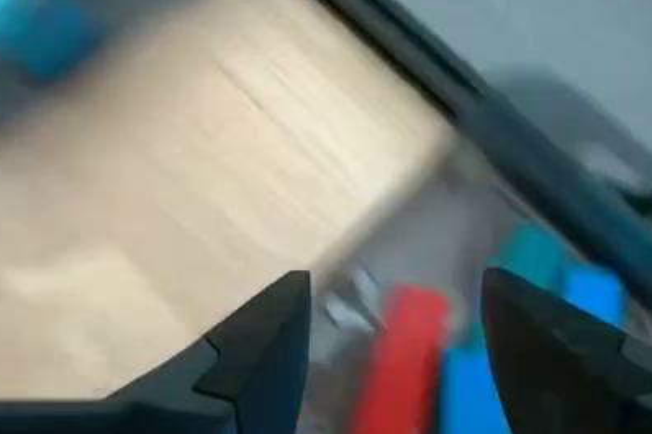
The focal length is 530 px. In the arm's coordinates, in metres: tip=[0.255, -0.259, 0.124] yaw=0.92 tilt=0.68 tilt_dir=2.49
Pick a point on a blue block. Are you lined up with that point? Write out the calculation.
Blue block: pixel (592, 282)
Spot straight below the gripper: (368, 335)
Offset right in the picture ≈ 0.093 m
Offset up in the picture ≈ 0.021 m
Picture right, in the arm's axes = (cos(yaw), sin(yaw)) = (cos(0.92), sin(0.92)) = (0.606, 0.796)
Picture up, in the arm's axes = (-sin(yaw), cos(yaw)) = (-0.796, 0.606)
Move = offset right * picture right + offset up * picture up = 0.093 * (0.606, 0.796) + 0.021 * (-0.796, 0.606) = (0.040, 0.087) m
Goal = tip + move = (0.255, -0.259) + (0.040, 0.087) = (0.295, -0.172) m
Distance to move = sqrt(0.040^2 + 0.087^2) = 0.096 m
Lined up (within 0.02 m)? 0.096 >= 0.02, so no
